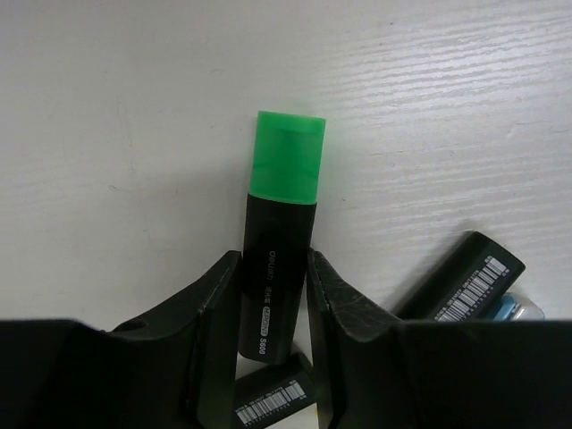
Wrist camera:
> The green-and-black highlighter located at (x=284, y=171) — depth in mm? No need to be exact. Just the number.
125
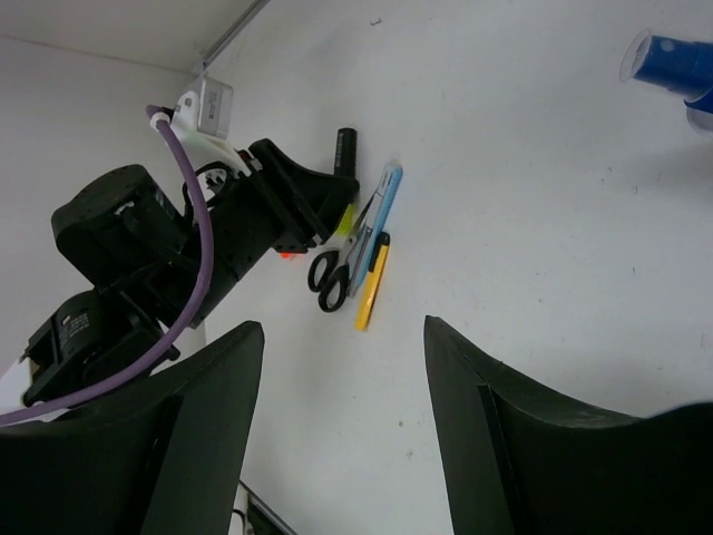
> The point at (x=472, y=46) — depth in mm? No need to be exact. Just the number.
319
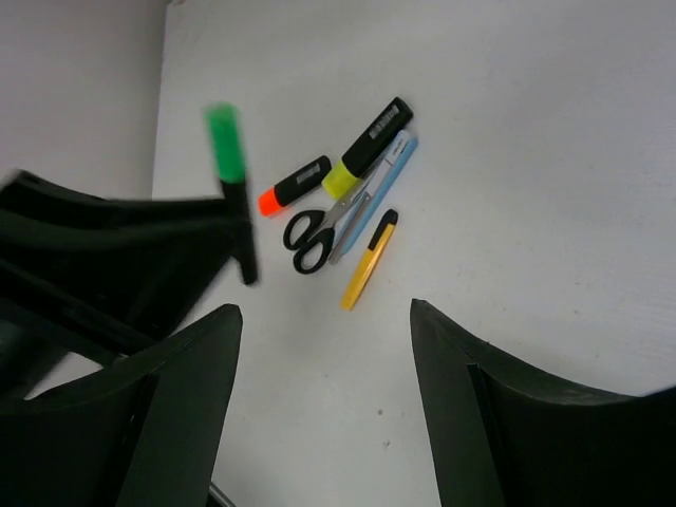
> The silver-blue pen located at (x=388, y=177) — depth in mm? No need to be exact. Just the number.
349
